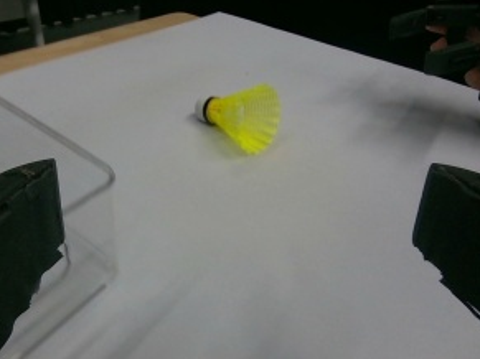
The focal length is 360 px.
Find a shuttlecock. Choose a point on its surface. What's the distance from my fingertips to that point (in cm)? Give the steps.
Where the fingertips would meet: at (235, 185), depth ≈ 11.4 cm
Shuttlecock: at (241, 112), depth ≈ 33.8 cm
Ahead = object depth - fingertip depth = 33.8 - 11.4 = 22.4 cm
Right of the fingertips ≈ 2.5 cm
Down from the fingertips ≈ -5.4 cm
Distance = √(ahead² + right² + down²) = √(22.4² + 2.5² + (-5.4)²) = 23.2 cm
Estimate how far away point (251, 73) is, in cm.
48.6
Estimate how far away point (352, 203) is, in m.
0.29
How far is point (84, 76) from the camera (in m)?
0.43
